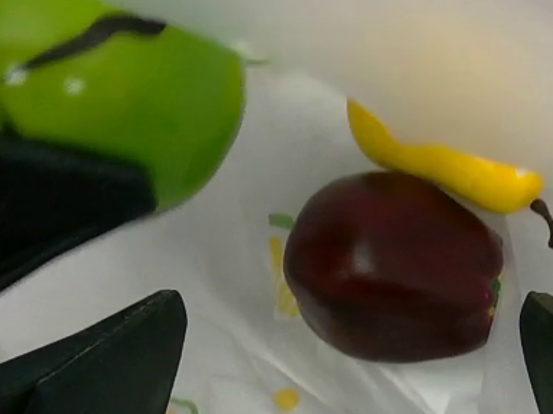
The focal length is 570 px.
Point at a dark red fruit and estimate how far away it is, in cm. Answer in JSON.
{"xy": [392, 261], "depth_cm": 20.9}
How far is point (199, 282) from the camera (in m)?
0.295
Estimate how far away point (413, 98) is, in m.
0.278
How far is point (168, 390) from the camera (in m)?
0.136
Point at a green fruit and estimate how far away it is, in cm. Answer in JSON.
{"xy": [83, 75], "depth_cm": 11.6}
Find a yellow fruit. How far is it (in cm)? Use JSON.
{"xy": [449, 169], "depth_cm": 25.1}
